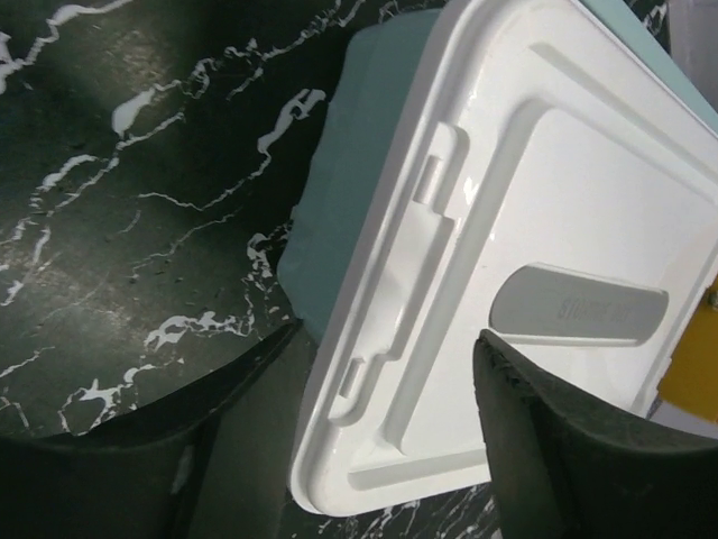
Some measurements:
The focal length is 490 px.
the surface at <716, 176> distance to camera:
259 millimetres
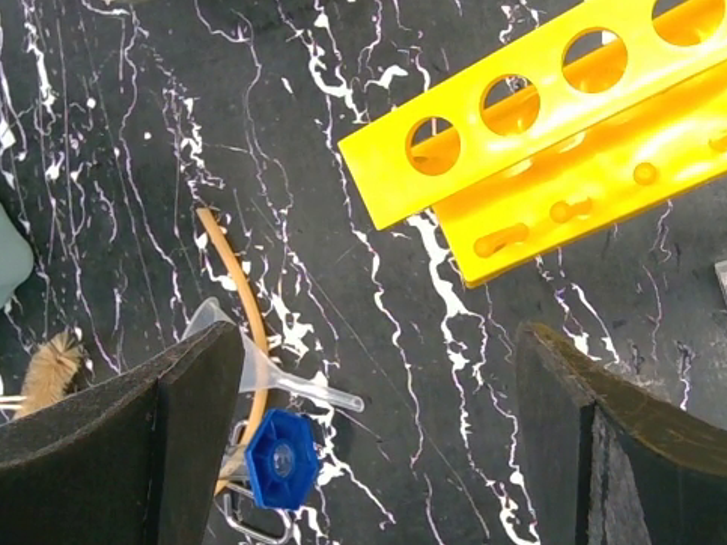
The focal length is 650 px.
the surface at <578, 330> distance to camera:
317 millimetres
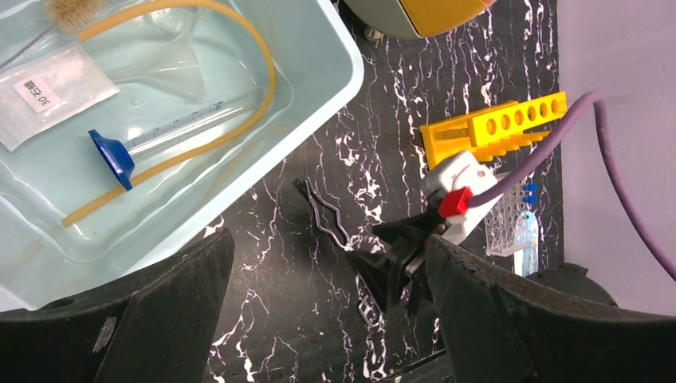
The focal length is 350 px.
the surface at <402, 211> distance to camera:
503 millimetres
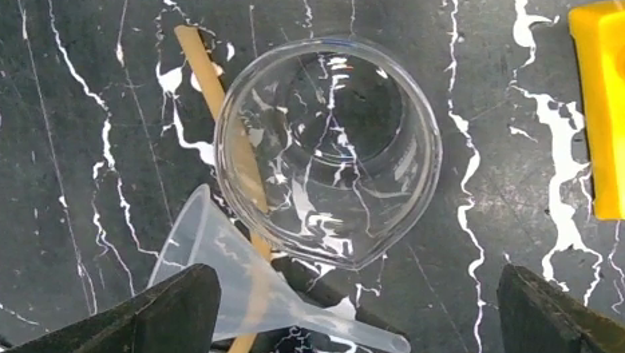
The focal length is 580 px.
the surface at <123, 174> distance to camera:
231 millimetres
